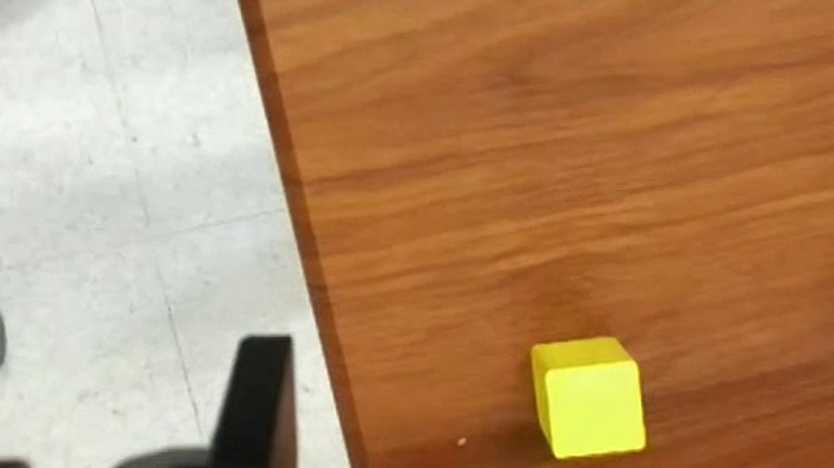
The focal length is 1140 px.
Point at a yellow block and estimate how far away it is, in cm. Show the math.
Pixel: (585, 370)
Endpoints: (581, 339), (594, 455)
Apparent size = sqrt((594 - 581)^2 + (455 - 339)^2) = 117 px
Physical size ≈ 3.9 cm
Distance from the camera = focal length * physical size / apparent size = 1140 * 3.9 / 117 = 38.0 cm
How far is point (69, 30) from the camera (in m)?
1.11
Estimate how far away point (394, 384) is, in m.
0.40
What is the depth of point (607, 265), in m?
0.39
